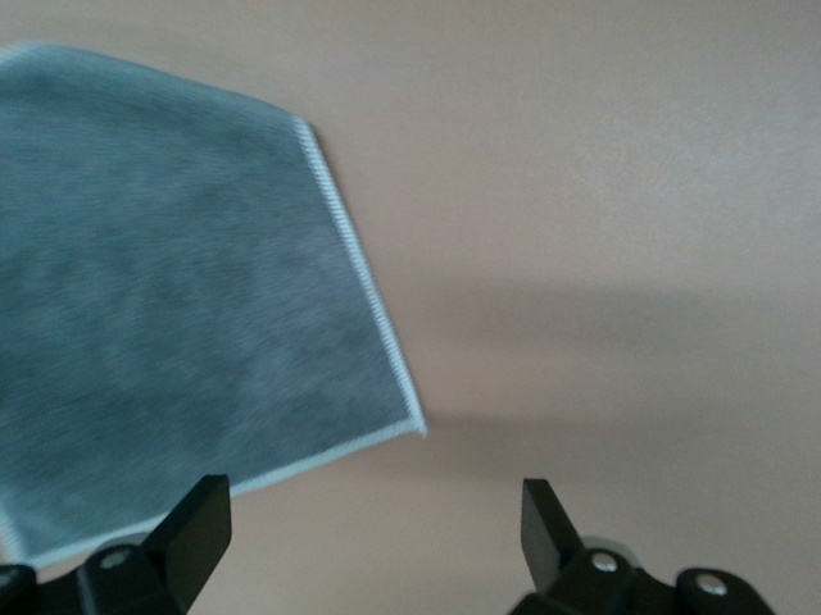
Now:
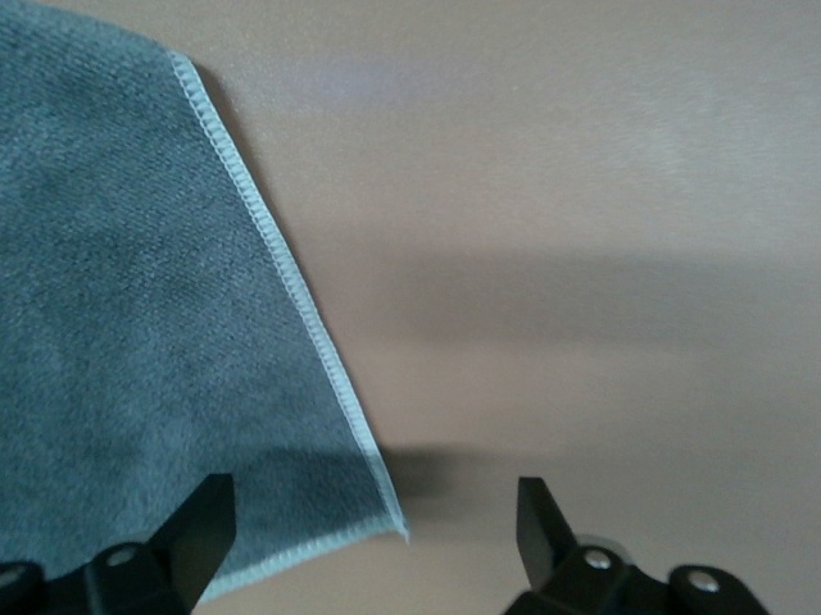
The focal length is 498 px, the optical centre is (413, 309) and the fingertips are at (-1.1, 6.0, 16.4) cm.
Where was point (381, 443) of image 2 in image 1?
[410, 369]
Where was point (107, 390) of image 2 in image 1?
[232, 327]
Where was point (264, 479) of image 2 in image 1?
[330, 393]
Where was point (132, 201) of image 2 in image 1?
[260, 205]
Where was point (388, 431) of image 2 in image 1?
[416, 363]
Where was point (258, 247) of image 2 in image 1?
[338, 237]
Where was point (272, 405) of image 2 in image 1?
[340, 341]
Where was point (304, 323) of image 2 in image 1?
[364, 287]
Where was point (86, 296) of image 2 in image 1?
[225, 265]
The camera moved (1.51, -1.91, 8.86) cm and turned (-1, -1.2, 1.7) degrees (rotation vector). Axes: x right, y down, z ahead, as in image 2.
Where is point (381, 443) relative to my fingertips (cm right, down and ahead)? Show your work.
Same point in image 1: (410, 369)
Lens distortion: small
With the camera's turn undone = (410, 369) rotated by (1, 1.2, -1.7) degrees = (422, 360)
Shift in y = 360 - 443 = -83 px
Pixels from centre = 360 - 309 = 51 px
Depth = (focal length × move down - pixels from centre × move ahead) / shift = (498 × (-1.91) - 51 × 8.86) / (-83) = (-951.18 - 451.86) / (-83) = -1403.04 / (-83) = 16.9 cm
Right of the camera = (x - centre x) × depth / focal length = (381 - 413) × 16.9 / 498 = -1.1 cm
Down from the camera = (y - centre y) × depth / focal length = (443 - 309) × 16.9 / 498 = 4.5 cm
Offset = (right, down, depth) - fingertips = (-1.1, 4.5, 16.9) - (-1.1, 6.0, 16.4) = (0.0, -1.5, 0.5) cm
If I closed now, would that point be between the fingertips? maybe
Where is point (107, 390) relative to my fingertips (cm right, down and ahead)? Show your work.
Same point in image 1: (232, 327)
Lens distortion: small
With the camera's turn undone = (232, 327) rotated by (1, 1.2, -1.7) degrees = (244, 323)
Shift in x = 244 - 107 = 137 px
Pixels from centre = 244 - 413 = -169 px
Depth = (focal length × move right - pixels from centre × move ahead) / shift = (498 × 1.51 - (-169) × 8.86) / 137 = (751.98 - (-1497.34)) / 137 = 2249.32 / 137 = 16.4 cm
Right of the camera = (x - centre x) × depth / focal length = (107 - 413) × 16.4 / 498 = -10.1 cm
Down from the camera = (y - centre y) × depth / focal length = (390 - 309) × 16.4 / 498 = 2.7 cm
Offset = (right, down, depth) - fingertips = (-10.1, 2.7, 16.4) - (-1.1, 6.0, 16.4) = (-9.0, -3.3, 0.0) cm
If I closed now, would that point be between the fingertips? no
